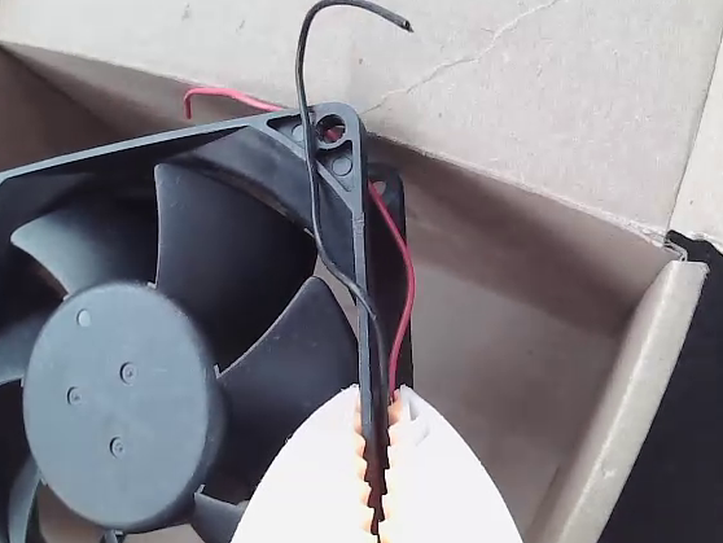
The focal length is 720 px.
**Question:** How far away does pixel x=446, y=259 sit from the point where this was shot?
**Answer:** 207 millimetres

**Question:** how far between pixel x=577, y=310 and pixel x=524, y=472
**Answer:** 48 millimetres

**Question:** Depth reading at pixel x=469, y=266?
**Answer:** 205 millimetres

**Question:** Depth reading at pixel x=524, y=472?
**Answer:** 192 millimetres

